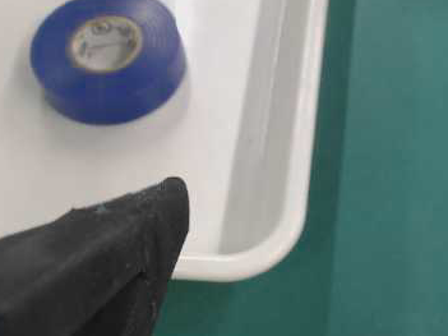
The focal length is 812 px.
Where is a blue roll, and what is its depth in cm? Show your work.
Pixel: (108, 55)
Edge pixels: (43, 88), (175, 26)
Size in the image = sqrt((175 - 43)^2 + (88 - 26)^2) = 146 px
Actual size ≈ 7.2 cm
Depth = focal length * actual size / size in the image = 812 * 7.2 / 146 = 40.0 cm
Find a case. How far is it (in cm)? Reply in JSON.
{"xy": [268, 119], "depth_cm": 40.9}
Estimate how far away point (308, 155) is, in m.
0.349
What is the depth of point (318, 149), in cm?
40.0
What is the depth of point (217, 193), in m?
0.386
